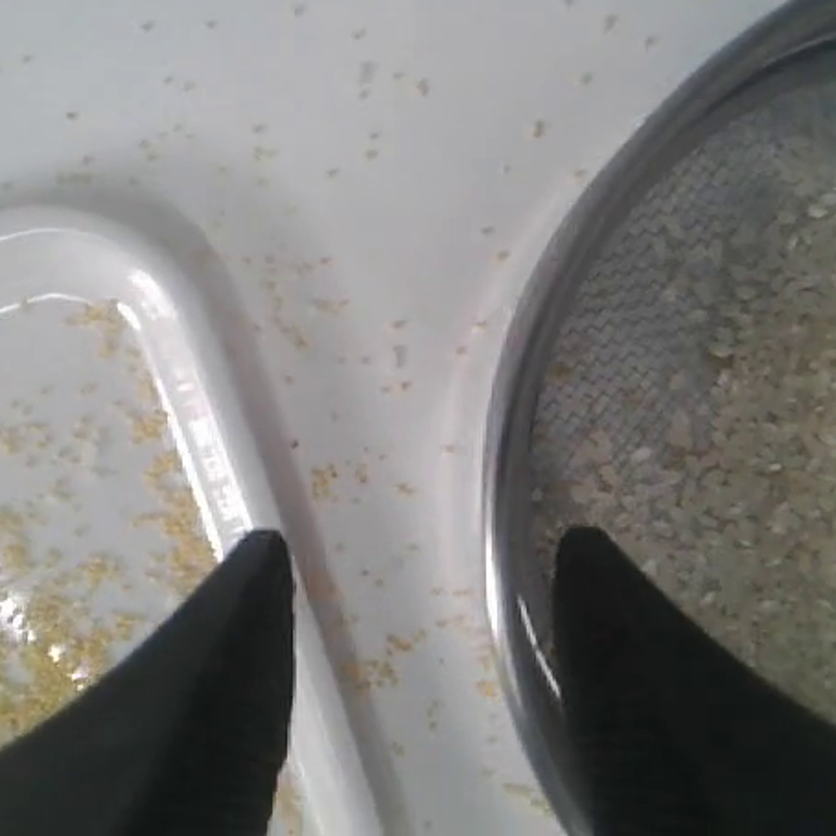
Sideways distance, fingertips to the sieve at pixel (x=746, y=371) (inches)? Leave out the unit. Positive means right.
2.8
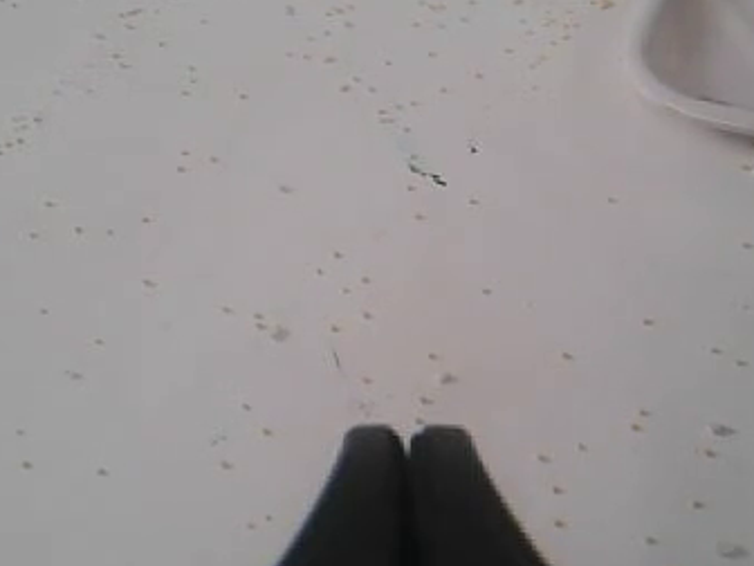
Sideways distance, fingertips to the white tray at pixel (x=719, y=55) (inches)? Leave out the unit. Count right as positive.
4.0
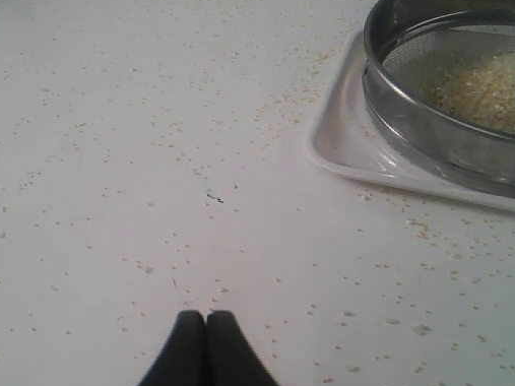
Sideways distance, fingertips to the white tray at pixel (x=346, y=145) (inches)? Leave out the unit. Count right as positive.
4.0
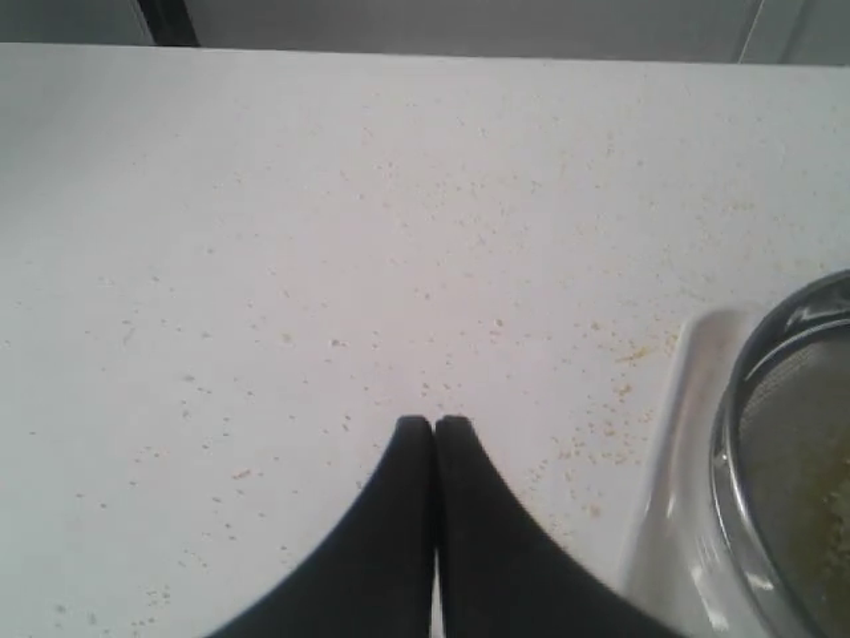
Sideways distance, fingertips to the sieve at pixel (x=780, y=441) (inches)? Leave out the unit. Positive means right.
6.6
